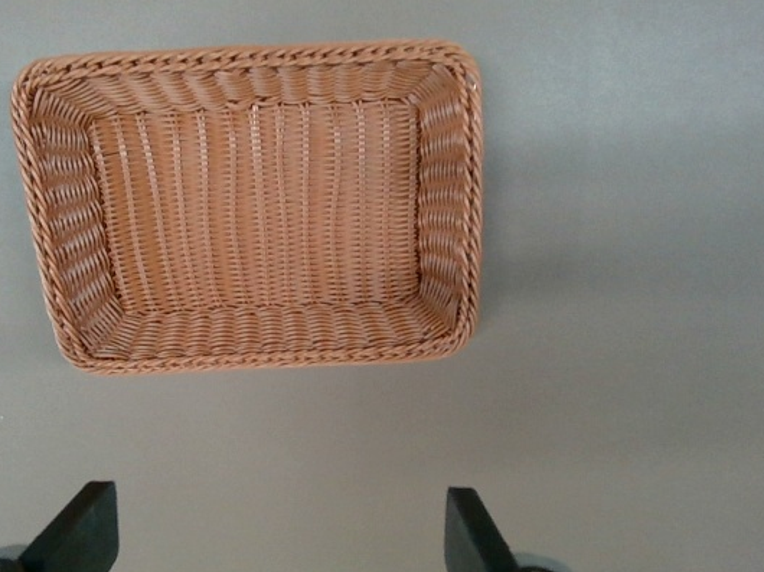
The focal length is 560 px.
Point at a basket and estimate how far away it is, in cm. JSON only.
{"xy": [244, 206], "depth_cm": 48.0}
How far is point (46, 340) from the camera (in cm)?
51.5
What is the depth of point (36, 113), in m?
0.410
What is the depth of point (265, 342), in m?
0.477
